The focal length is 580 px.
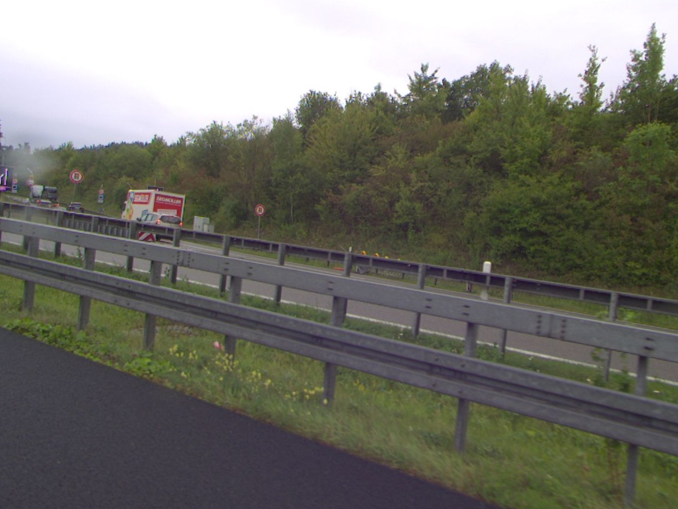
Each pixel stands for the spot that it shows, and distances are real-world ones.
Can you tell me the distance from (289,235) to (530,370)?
1461 inches

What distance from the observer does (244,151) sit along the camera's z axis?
165 feet

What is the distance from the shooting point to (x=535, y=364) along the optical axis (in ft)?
24.0

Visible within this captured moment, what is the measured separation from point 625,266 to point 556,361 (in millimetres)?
19856

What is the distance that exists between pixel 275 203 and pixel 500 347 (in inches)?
1608

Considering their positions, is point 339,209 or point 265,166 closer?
point 339,209

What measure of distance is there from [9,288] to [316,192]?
116 feet

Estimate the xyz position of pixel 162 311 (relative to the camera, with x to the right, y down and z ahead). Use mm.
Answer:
(-1851, 582, 6240)

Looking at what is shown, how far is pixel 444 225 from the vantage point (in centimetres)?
3435

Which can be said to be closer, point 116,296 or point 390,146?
point 116,296

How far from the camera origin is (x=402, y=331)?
27.7 ft

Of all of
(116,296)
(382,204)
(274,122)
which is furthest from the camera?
(274,122)

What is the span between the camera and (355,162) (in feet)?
139

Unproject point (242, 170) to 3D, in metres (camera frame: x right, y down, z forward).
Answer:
(-8.58, -7.25, 52.25)

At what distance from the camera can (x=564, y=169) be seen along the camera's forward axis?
2864cm

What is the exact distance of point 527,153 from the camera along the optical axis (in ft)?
101

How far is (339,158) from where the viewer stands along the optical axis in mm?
44466

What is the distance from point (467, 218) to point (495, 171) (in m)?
5.62

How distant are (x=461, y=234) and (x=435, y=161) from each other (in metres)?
6.48

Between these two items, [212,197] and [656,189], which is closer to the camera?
[656,189]

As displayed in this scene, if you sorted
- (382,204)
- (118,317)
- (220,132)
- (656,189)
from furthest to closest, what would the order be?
(220,132) → (382,204) → (656,189) → (118,317)

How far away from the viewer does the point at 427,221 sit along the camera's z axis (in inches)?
1365

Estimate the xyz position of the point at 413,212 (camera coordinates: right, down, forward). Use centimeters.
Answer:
(458, -248, 3476)
